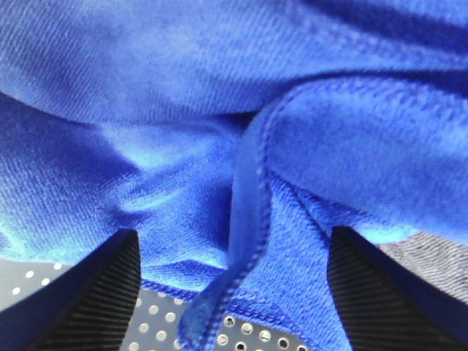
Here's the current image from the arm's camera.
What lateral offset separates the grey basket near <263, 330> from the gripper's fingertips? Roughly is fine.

Right by 2cm.

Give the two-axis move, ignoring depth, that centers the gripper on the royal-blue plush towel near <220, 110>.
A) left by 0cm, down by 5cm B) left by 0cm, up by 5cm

B

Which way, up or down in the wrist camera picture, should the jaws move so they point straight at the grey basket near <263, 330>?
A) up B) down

B

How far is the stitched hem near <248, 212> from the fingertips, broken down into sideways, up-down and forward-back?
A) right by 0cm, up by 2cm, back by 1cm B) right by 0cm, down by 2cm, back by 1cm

A

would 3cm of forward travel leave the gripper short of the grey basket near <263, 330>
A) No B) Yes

B

